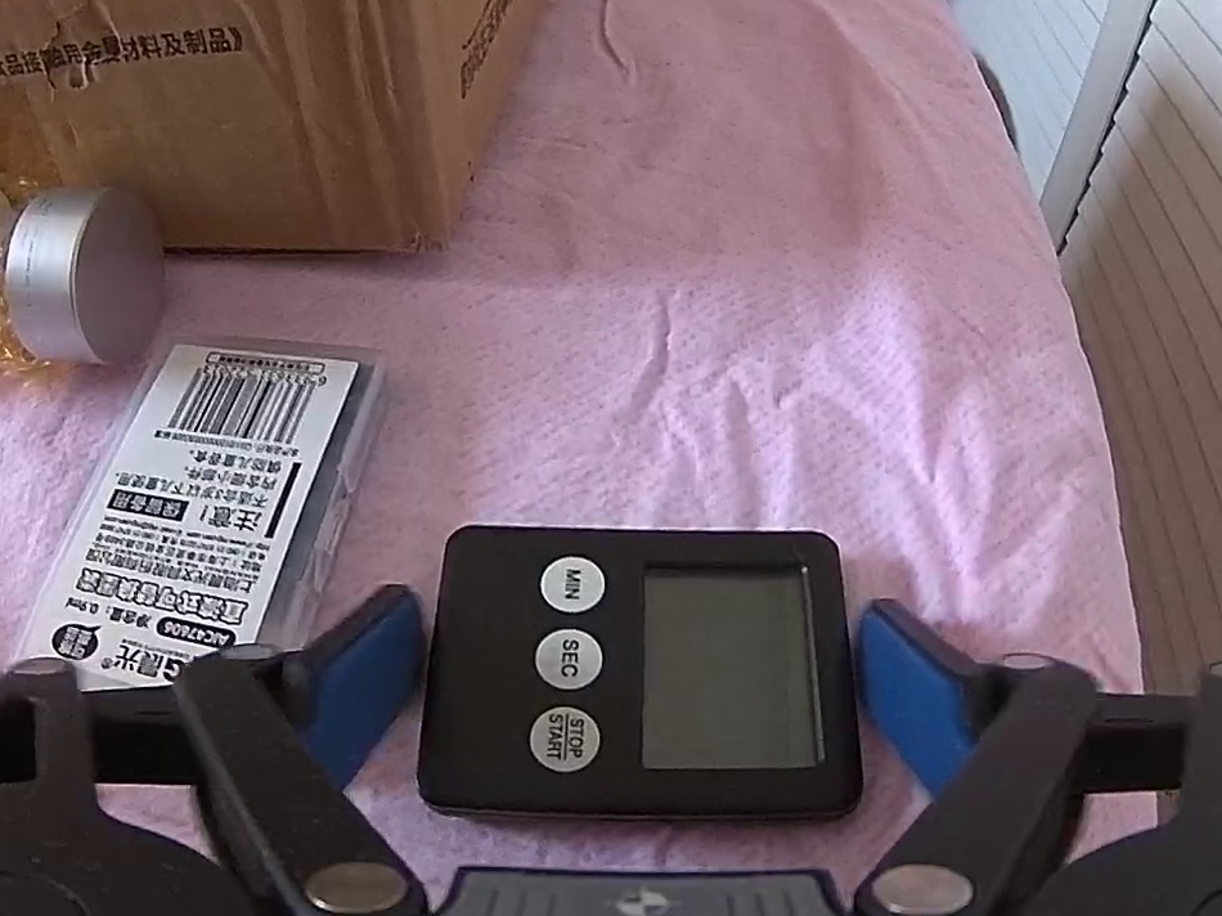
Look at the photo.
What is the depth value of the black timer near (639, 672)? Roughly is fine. 0.13 m
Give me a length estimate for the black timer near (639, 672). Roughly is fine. 0.06 m
